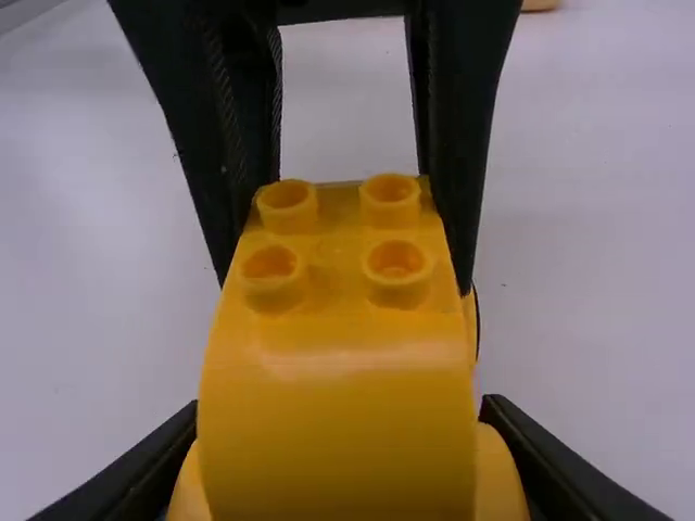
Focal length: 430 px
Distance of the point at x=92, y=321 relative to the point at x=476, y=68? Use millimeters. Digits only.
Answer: 132
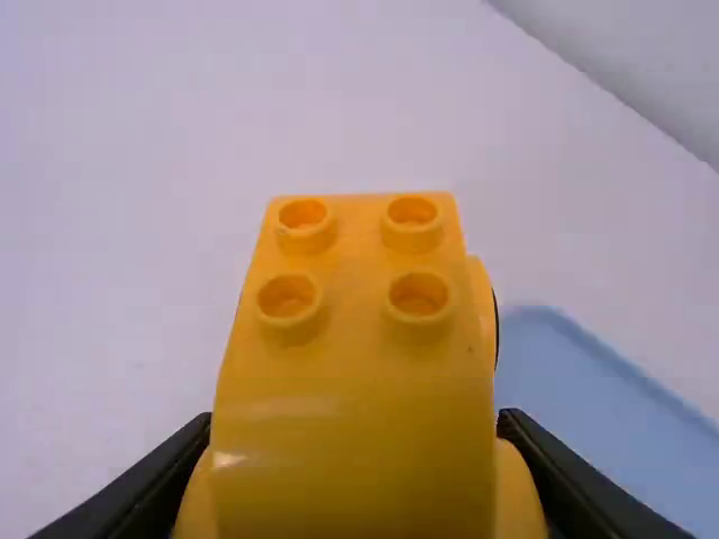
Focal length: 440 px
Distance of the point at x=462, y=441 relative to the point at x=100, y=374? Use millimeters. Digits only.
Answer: 176
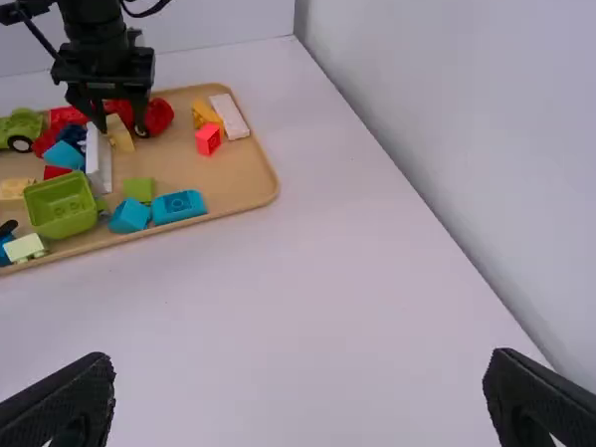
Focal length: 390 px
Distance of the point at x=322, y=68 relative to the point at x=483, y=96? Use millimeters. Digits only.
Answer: 396
